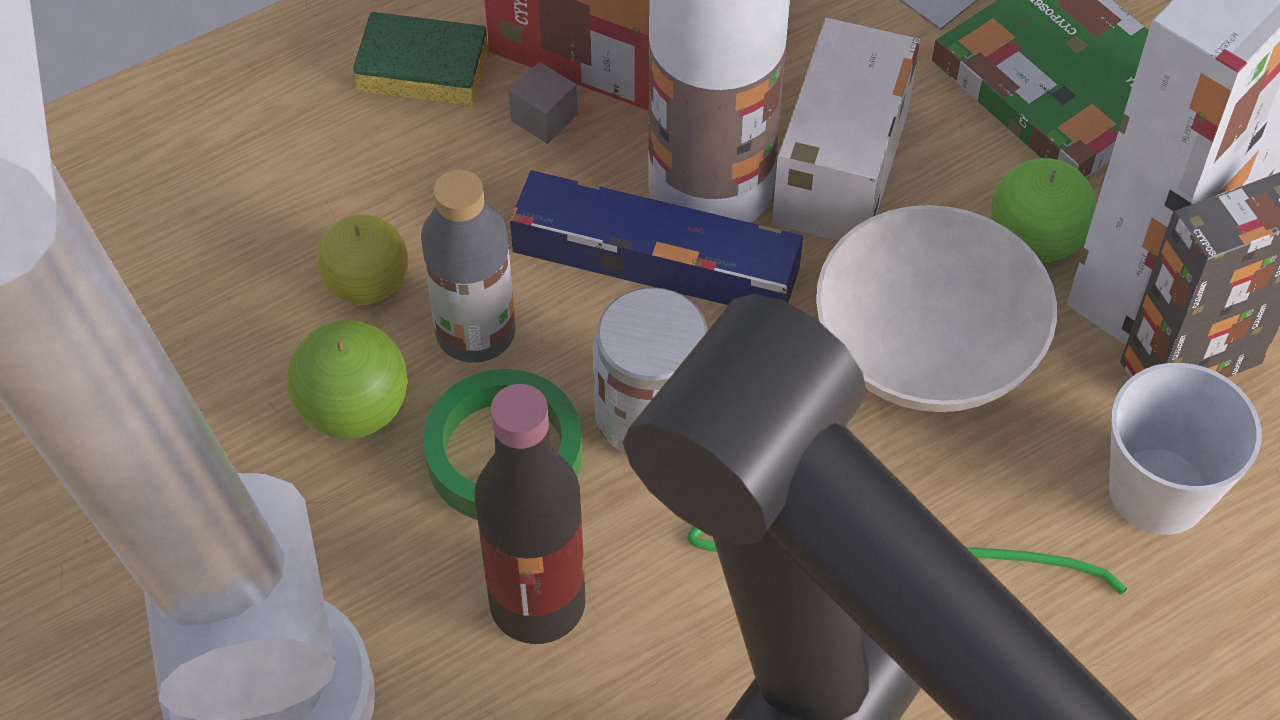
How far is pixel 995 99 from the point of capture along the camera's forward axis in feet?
4.97

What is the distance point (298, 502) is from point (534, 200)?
34.2 centimetres

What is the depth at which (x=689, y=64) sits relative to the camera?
1.33 m

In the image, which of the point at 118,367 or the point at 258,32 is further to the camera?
the point at 258,32

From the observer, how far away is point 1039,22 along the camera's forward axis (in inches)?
60.80

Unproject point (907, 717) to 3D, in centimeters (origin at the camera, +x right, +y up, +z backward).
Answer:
(16.1, -21.5, -128.2)

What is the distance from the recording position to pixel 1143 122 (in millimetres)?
1261

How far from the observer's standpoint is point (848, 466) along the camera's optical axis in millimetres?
895

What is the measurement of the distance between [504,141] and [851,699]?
0.60m

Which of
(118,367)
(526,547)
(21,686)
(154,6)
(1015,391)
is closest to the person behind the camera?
(118,367)

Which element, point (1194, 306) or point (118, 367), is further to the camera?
point (1194, 306)

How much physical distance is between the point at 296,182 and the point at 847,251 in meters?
0.39

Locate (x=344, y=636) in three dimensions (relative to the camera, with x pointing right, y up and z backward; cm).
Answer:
(-17.7, -16.5, -127.2)

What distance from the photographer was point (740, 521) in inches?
35.31

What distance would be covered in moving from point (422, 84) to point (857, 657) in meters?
0.65

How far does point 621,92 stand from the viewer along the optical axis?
60.16 inches

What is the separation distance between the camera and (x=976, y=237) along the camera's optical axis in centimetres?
142.6

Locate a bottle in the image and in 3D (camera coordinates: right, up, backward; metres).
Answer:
[530,524], at (-0.061, -0.091, -1.184)
